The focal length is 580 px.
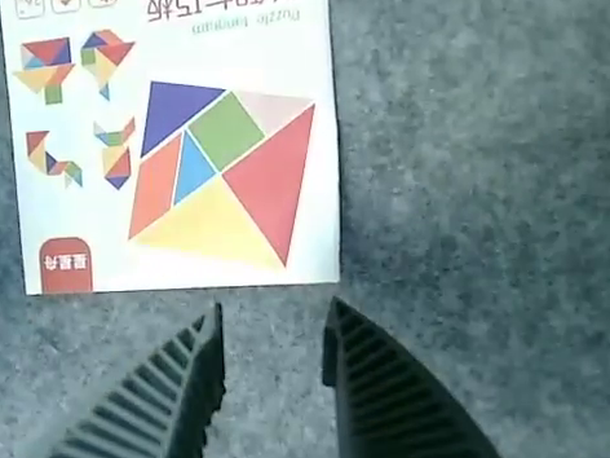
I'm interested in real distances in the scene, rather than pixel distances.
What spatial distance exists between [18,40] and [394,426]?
15.9cm

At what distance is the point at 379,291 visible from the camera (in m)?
0.153

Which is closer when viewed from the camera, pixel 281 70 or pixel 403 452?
pixel 403 452

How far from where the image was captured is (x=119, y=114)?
171 millimetres

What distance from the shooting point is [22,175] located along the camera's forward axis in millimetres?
178

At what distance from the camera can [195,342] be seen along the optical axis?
10.8 centimetres

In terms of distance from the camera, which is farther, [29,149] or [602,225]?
[29,149]

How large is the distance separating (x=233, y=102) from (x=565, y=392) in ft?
0.374

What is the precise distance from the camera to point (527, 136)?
0.145 m

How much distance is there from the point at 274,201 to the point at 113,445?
0.090 meters

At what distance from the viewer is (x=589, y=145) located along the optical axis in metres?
0.143

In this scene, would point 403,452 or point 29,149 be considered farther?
point 29,149

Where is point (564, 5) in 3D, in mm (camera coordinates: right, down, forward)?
(61, -52, 143)

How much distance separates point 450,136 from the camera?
149 millimetres

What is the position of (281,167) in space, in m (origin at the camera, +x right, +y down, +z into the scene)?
(-0.007, -0.017, 0.161)

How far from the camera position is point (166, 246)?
0.554 feet

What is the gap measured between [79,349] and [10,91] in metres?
0.083

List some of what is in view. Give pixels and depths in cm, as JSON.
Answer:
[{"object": "printed puzzle card", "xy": [175, 124], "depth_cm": 16.7}]
